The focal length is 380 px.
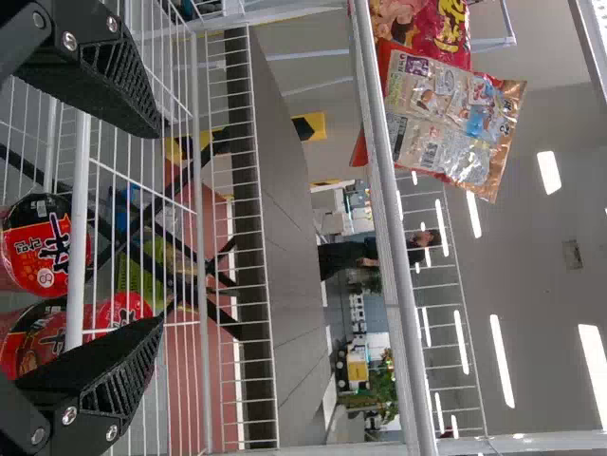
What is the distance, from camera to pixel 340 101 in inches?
66.44

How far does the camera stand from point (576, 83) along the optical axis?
151.0cm

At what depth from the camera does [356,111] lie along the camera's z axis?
1663 millimetres

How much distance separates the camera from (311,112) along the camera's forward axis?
170.5 centimetres

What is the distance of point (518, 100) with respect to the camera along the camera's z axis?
1.775ft

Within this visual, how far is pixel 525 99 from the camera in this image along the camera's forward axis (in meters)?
1.602
